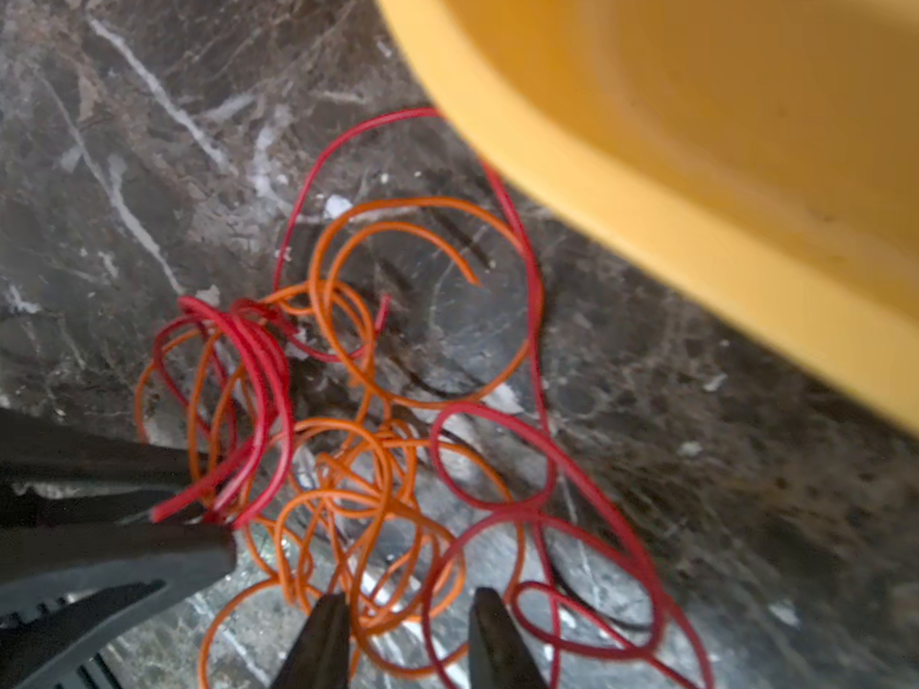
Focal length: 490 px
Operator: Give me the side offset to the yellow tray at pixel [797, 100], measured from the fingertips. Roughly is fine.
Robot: Right: 67 millimetres
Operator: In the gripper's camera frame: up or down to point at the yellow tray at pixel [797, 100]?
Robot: Up
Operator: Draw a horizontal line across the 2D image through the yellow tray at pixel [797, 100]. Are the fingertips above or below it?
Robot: Below
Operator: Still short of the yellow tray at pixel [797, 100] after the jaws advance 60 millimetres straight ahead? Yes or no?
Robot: No
